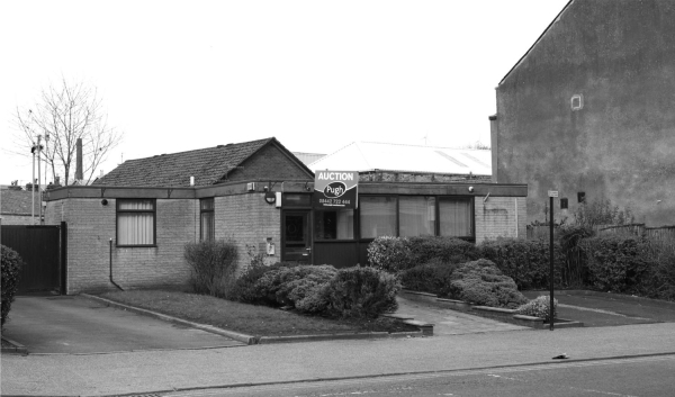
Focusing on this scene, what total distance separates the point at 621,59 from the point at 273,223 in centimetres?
1743

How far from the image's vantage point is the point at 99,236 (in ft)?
83.0

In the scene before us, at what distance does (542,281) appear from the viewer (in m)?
26.2

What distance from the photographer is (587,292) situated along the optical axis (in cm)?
2623

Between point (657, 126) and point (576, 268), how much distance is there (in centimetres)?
791

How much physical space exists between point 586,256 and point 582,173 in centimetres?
849

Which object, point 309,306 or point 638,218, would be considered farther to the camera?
point 638,218

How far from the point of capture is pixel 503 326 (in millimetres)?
19688

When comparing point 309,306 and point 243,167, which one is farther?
point 243,167

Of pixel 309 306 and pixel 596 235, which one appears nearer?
pixel 309 306

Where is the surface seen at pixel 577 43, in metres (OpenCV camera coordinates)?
(10.16, -6.56, 34.62)

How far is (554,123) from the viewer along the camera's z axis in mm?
35719

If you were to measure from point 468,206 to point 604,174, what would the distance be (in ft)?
30.2

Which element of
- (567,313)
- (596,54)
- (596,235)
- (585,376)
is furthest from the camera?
(596,54)

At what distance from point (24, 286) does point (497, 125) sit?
2253 centimetres

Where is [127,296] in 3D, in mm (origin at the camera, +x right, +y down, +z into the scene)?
(-5865, 2736, 22891)

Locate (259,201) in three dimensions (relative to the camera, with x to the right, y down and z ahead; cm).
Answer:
(-226, 10, 2362)

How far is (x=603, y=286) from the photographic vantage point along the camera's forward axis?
86.1 feet

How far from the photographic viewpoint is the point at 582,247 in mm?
27016

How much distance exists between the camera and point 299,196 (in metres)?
24.3

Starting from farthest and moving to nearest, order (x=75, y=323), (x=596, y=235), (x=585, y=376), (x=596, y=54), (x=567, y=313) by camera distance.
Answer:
1. (x=596, y=54)
2. (x=596, y=235)
3. (x=567, y=313)
4. (x=75, y=323)
5. (x=585, y=376)

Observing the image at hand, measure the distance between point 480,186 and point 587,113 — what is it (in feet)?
31.8

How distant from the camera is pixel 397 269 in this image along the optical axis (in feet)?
80.8
